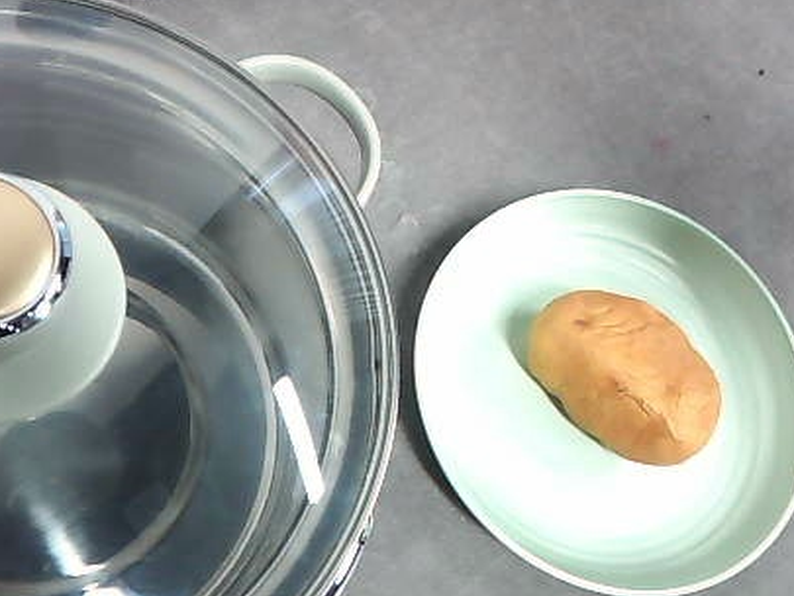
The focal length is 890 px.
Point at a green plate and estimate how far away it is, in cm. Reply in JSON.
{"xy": [616, 526], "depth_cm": 43.6}
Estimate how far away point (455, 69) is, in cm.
49.6
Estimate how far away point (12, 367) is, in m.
0.226
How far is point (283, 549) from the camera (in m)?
0.276
